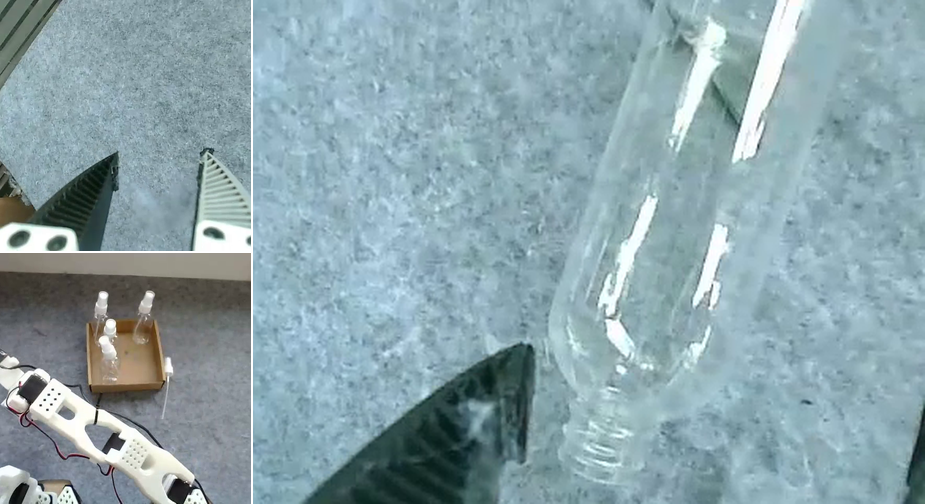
Input: How far are the grey carpet located at 267,91 and pixel 865,444 from each other?
Output: About 0.174 m
Input: Could you work out the distance between pixel 680,394 and pixel 287,451?
Output: About 0.099 m
Input: Camera-to-grey carpet located at 267,91 range?
Output: About 0.186 m
Input: Pixel 574,247 — depth?
Output: About 0.178 m
Input: how far is pixel 574,247 from pixel 434,22 in real life
Output: About 0.068 m
Input: distance between pixel 299,218 and pixel 712,288?
Output: About 0.106 m
Input: Distance of pixel 287,451 from the lens?
Output: About 0.181 m
Input: What is the distance between the camera and pixel 865,444?
Output: About 0.172 m
